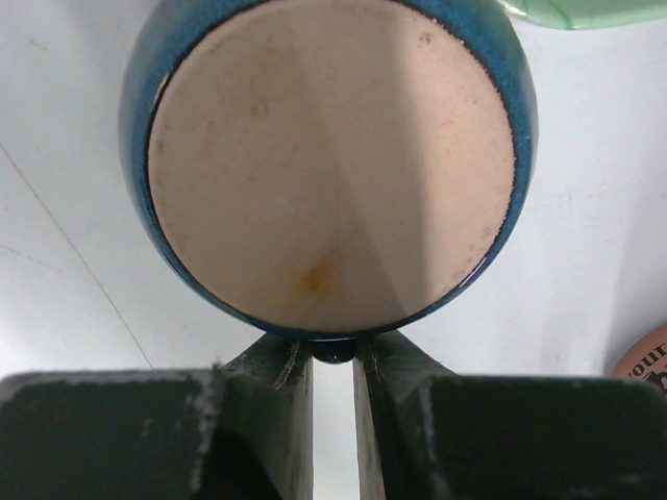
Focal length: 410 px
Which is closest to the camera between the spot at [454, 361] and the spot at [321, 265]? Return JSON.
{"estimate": "spot at [321, 265]"}
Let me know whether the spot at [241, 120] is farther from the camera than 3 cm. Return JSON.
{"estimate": true}
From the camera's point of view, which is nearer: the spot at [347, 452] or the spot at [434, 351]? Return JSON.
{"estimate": "spot at [434, 351]"}
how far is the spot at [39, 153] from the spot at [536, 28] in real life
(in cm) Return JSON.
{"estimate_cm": 15.3}
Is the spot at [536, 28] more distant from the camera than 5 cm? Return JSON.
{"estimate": true}
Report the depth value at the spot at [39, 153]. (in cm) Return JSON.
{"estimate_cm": 12.5}
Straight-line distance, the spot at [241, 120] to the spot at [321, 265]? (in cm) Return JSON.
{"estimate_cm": 3.2}
